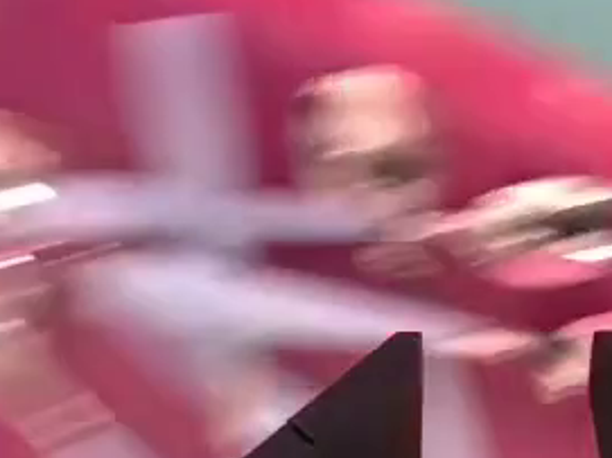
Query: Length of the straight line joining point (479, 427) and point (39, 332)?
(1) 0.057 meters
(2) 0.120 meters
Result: (2)
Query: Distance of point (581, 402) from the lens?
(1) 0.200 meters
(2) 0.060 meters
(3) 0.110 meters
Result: (1)
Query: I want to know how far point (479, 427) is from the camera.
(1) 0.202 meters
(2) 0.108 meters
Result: (1)
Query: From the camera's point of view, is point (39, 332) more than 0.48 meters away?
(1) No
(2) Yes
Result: (1)
